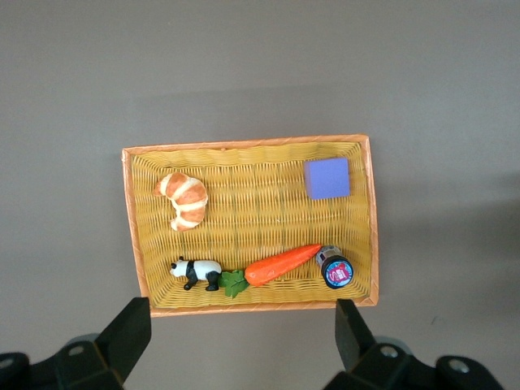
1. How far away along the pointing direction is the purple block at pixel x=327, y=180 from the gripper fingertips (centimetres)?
34.2
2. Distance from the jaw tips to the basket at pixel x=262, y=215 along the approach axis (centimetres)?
40.3
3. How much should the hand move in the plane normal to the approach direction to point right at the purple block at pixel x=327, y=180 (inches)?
4.4 to the right, then 2.4 up
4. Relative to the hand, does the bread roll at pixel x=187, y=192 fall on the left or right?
left
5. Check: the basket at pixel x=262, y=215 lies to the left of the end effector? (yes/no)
No.
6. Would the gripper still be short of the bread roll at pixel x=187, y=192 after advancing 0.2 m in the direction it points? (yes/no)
Yes.
